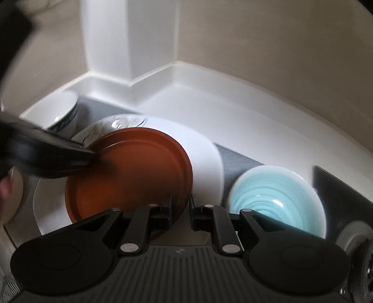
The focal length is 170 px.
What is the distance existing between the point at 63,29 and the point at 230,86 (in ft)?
1.22

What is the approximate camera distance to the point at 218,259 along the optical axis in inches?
2.01

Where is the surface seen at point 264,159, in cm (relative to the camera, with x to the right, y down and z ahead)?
(12.9, 0.4, 25.1)

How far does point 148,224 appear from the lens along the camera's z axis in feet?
0.25

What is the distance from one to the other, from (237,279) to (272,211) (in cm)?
17.5

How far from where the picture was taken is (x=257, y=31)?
0.772ft

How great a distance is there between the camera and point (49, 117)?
0.23 m

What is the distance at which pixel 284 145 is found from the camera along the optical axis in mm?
275

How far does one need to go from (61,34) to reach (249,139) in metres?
0.42

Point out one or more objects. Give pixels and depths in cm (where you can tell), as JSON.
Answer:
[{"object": "white column", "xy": [130, 35], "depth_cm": 23.5}, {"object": "white bowl", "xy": [60, 114], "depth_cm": 22.5}, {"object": "brown plate", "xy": [130, 172]}, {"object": "grey mat", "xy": [240, 161], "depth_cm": 23.8}, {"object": "light blue ribbed bowl", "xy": [275, 196], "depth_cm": 18.5}]

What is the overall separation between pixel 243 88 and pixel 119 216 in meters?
0.33

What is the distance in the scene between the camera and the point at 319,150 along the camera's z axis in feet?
0.90

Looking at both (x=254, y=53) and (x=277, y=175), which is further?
(x=254, y=53)

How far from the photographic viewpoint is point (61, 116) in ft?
0.72

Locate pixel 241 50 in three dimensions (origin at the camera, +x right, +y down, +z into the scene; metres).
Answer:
(0.116, -0.206, 0.279)

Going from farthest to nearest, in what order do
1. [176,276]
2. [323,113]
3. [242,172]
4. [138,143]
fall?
[323,113] > [242,172] > [138,143] > [176,276]

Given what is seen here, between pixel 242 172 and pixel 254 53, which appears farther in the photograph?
pixel 254 53

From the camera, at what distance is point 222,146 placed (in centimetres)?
26.5
